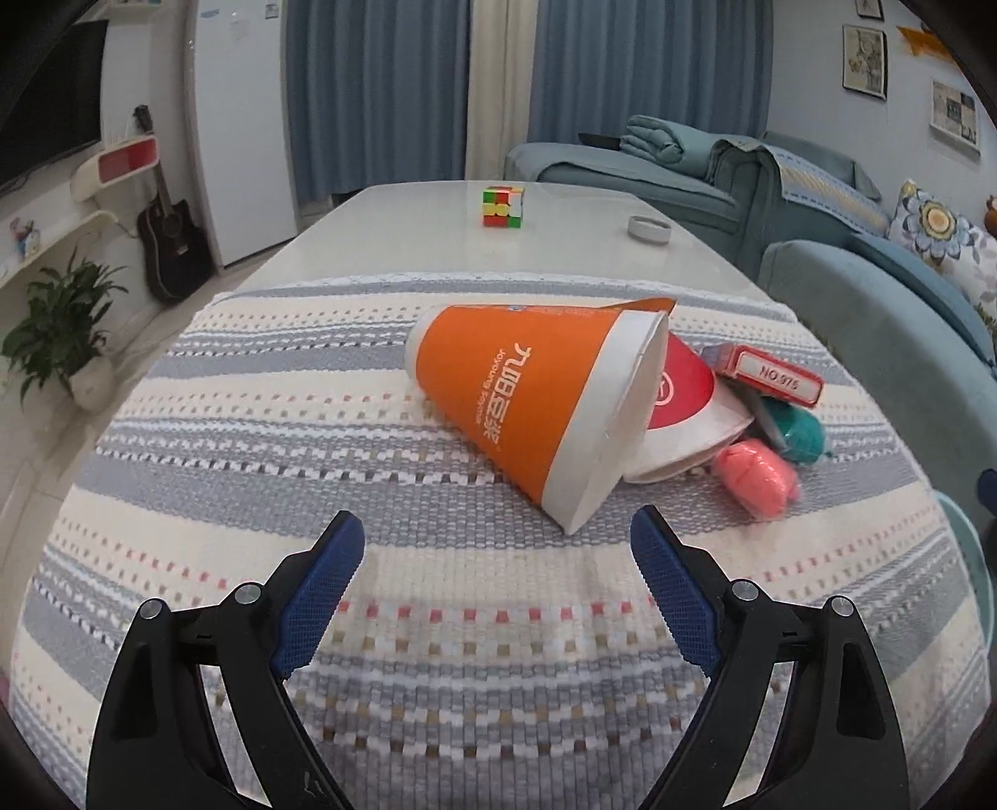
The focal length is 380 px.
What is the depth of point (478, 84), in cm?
146.3
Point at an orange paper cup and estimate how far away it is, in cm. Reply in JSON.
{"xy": [552, 389], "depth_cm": 14.4}
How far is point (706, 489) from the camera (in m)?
0.18
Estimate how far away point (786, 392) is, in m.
0.16
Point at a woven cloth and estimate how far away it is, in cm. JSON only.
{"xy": [496, 659], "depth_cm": 12.2}
